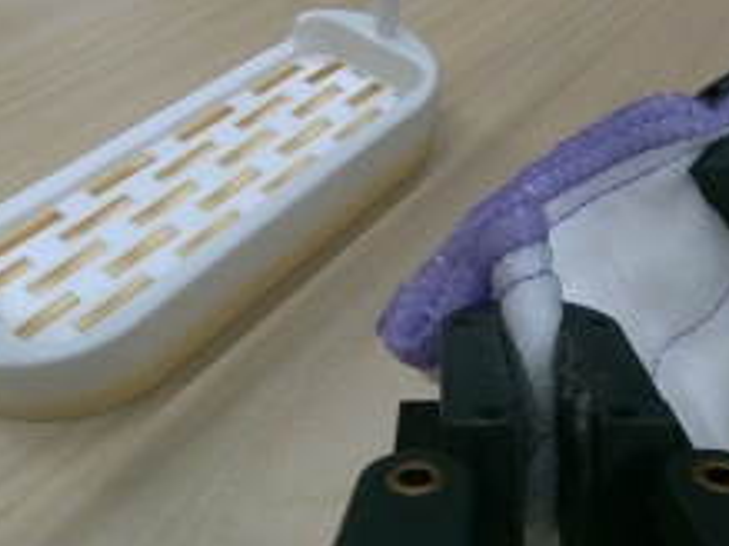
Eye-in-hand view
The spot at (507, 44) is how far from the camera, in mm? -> Roughly 291 mm from the viewpoint.
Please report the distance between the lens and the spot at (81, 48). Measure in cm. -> 27.9 cm from the camera.
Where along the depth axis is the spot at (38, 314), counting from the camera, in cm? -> The spot at (38, 314) sits about 18.5 cm away.
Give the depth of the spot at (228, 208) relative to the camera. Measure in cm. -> Its depth is about 21.0 cm.
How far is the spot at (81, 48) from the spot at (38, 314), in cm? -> roughly 13.2 cm
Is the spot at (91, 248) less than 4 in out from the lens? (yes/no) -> no
